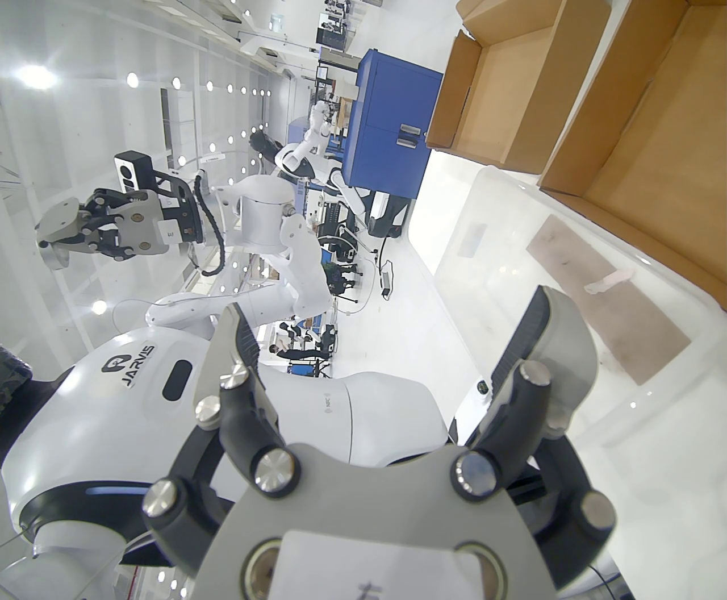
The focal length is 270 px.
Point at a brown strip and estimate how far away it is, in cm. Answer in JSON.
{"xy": [642, 338], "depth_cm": 25.1}
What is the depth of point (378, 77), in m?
1.270
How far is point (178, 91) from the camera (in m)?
4.669
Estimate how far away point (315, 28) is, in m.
5.714
